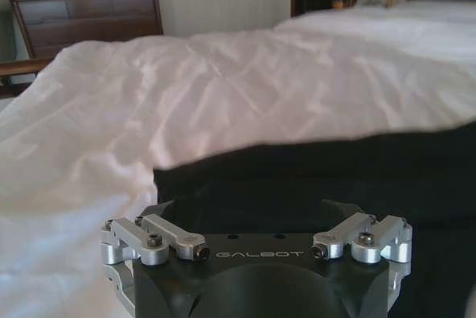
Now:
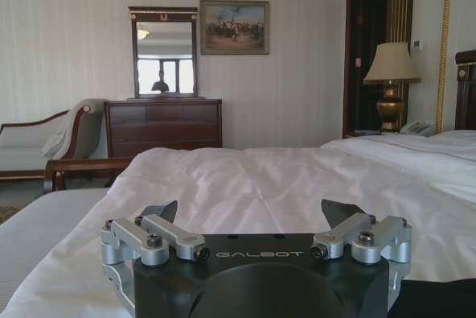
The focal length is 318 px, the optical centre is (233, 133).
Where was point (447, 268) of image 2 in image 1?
[439, 119]
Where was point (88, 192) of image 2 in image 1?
[10, 100]
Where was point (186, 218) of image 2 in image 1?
[133, 105]
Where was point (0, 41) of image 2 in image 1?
out of view
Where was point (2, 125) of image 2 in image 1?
out of view
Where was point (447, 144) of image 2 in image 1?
[408, 9]
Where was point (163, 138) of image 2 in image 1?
[95, 37]
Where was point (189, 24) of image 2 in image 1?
out of view
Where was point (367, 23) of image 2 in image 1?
out of view
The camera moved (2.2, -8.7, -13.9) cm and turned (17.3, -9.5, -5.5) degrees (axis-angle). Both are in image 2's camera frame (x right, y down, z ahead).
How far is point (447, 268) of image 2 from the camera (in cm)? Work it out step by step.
Match in image 1: (439, 119)
Lens distortion: small
With the camera's turn undone = (439, 119) rotated by (-17.3, 9.5, 5.5) degrees = (532, 249)
Disparity in x = 532 − 447 = 85 px
Pixels from centre = 532 − 233 = 299 px
Depth = (focal length × move right − pixels from centre × move ahead) ÷ disparity = (318 × 2.2 − 299 × (-13.9)) ÷ 85 = (699.6 − (-4156.1)) ÷ 85 = 4855.7 ÷ 85 = 57.1 cm
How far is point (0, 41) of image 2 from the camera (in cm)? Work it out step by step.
Match in image 1: out of view, so can't triangulate
Depth by eye ≈ 334.7 cm
